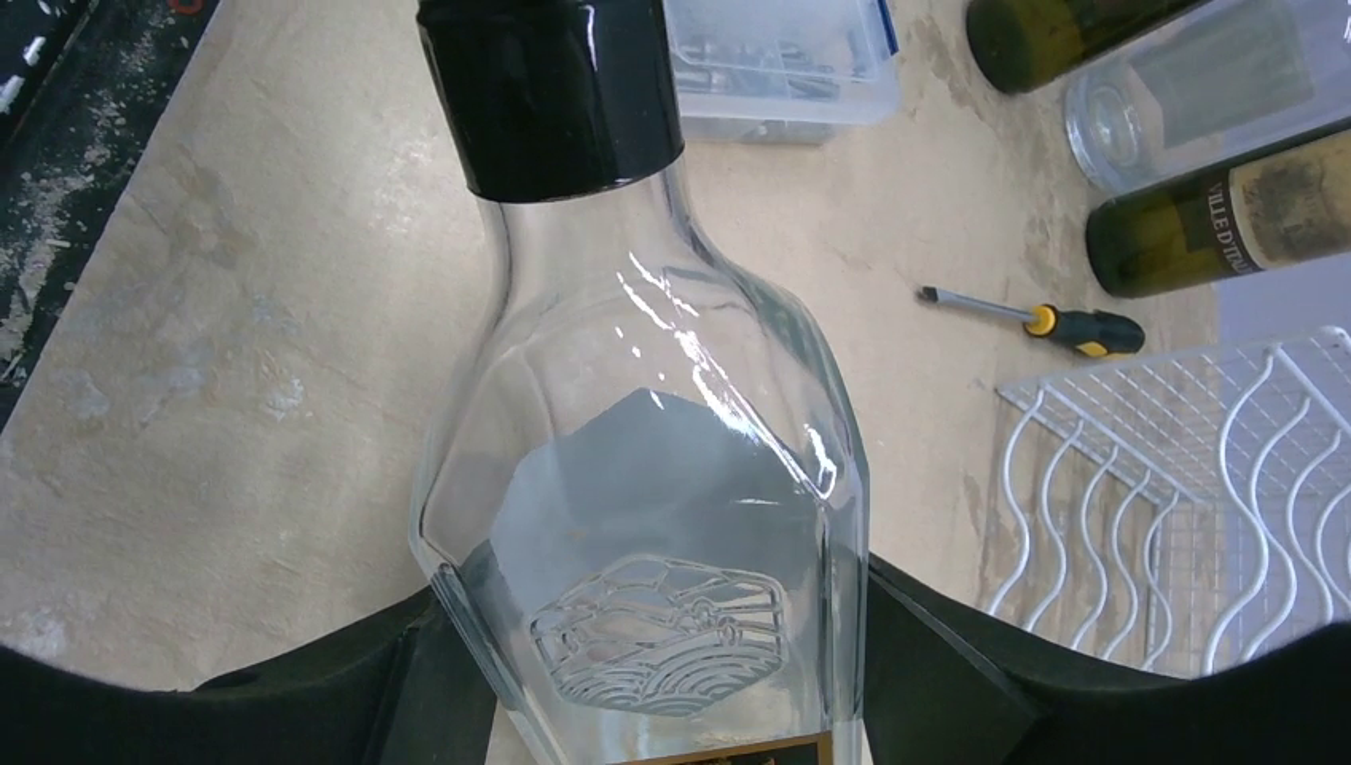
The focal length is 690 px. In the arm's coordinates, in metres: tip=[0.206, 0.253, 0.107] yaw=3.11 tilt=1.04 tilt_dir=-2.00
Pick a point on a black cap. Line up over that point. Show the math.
Black cap: at (550, 67)
Where the gripper would land: (511, 549)
Error right in the picture ~ -0.058 m (measured parallel to the ground, though from here the point appears right of the landing spot)
Error up in the picture ~ 0.055 m
Picture right, in the arm's axes = (cos(yaw), sin(yaw)) = (cos(3.11), sin(3.11)) = (-1.000, 0.032)
Picture up, in the arm's axes = (-sin(yaw), cos(yaw)) = (-0.032, -1.000)
Move = error right * picture right + error up * picture up = -0.058 * (-1.000, 0.032) + 0.055 * (-0.032, -1.000) = (0.056, -0.057) m
New position = tip + move = (0.206, 0.253) + (0.056, -0.057) = (0.262, 0.196) m
Distance to move = sqrt(0.056**2 + (-0.057)**2) = 0.080 m
Lined up before moving (within 0.02 m)? 0.080 >= 0.02, so no
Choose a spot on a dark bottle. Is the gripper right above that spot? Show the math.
Dark bottle: at (1254, 215)
Where the gripper would land: (511, 549)
Error right in the picture ~ 0.401 m
Error up in the picture ~ 0.182 m
Picture right, in the arm's axes = (cos(yaw), sin(yaw)) = (cos(3.11), sin(3.11)) = (-1.000, 0.032)
Picture up, in the arm's axes = (-sin(yaw), cos(yaw)) = (-0.032, -1.000)
Move = error right * picture right + error up * picture up = 0.401 * (-1.000, 0.032) + 0.182 * (-0.032, -1.000) = (-0.407, -0.169) m
New position = tip + move = (0.206, 0.253) + (-0.407, -0.169) = (-0.201, 0.084) m
Distance to move = sqrt((-0.407)**2 + (-0.169)**2) = 0.441 m
Lined up (within 0.02 m)? 0.441 >= 0.02, so no
